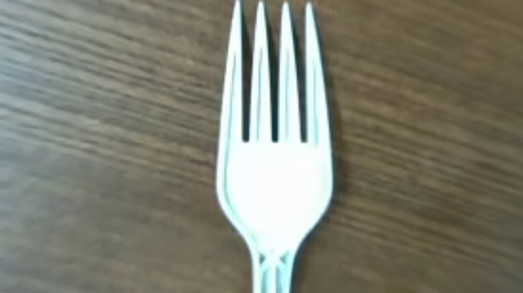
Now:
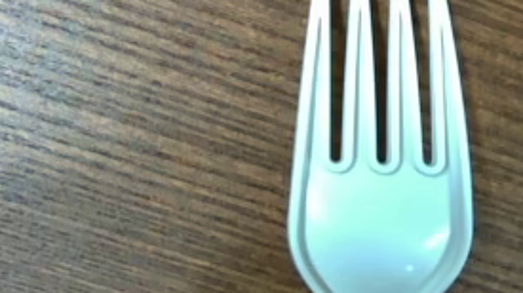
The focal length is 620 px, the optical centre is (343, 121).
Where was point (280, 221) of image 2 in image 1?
[212, 184]
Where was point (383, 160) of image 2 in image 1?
[279, 143]
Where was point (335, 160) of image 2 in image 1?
[248, 144]
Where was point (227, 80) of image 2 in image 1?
[175, 93]
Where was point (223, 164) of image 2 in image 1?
[173, 148]
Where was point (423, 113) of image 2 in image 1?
[305, 112]
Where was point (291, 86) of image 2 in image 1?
[218, 96]
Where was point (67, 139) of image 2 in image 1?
[69, 134]
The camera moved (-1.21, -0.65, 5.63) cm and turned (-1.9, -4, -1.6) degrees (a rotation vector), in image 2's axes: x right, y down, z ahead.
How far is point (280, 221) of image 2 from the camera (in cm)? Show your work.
Match in image 1: (212, 184)
Lens distortion: small
Corrected for the turn = (212, 184) rotated by (1.9, 4, 1.6) degrees = (256, 160)
Shift in y = 160 − 221 = -61 px
Pixels from centre = 160 − 121 = 39 px
Depth = (focal length × move down − pixels from centre × move ahead) ÷ shift = (620 × (-0.65) − 39 × 5.63) ÷ (-61) = (-403 − 219.57) ÷ (-61) = -622.57 ÷ (-61) = 10.2 cm
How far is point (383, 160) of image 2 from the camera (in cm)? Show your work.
Match in image 1: (279, 143)
Lens distortion: small
Corrected for the turn = (279, 143) rotated by (1.9, 4, 1.6) degrees = (322, 121)
Shift in x = 322 − 383 = -61 px
Pixels from centre = 322 − 343 = -21 px
Depth = (focal length × move right − pixels from centre × move ahead) ÷ shift = (620 × (-1.21) − (-21) × 5.63) ÷ (-61) = (-750.2 − (-118.23)) ÷ (-61) = -631.97 ÷ (-61) = 10.4 cm
